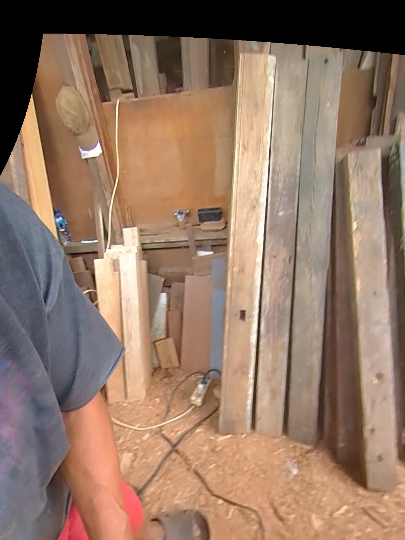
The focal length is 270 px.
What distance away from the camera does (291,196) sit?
106.8 centimetres

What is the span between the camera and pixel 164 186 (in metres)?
1.413

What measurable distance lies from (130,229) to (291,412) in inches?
47.87

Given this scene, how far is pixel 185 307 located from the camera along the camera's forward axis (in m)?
1.644

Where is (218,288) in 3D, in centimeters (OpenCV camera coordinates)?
(8.8, 10.5, 149.7)

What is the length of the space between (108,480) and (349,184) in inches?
42.59

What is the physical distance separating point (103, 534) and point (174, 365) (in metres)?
1.276

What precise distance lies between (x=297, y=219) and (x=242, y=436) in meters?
0.977

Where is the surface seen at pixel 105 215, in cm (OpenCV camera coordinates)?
(-53.6, -30.0, 148.3)

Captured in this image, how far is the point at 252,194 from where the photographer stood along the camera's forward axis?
104.8cm

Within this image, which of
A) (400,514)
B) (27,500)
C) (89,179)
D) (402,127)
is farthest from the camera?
(89,179)

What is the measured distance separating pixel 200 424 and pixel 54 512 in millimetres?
946

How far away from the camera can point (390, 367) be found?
3.158 ft

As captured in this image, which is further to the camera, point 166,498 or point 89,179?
point 89,179

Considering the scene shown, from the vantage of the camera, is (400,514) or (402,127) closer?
(400,514)

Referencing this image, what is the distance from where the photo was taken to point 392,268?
96.9 centimetres

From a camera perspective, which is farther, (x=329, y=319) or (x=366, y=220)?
(x=329, y=319)

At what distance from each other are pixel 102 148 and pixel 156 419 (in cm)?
135.3

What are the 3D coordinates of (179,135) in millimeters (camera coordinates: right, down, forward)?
(-110, -631, 1261)

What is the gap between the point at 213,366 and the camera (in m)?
1.465

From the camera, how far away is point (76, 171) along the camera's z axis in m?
1.416

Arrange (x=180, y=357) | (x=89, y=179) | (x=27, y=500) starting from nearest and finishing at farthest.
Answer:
(x=27, y=500) → (x=89, y=179) → (x=180, y=357)

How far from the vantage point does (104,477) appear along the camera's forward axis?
360 millimetres
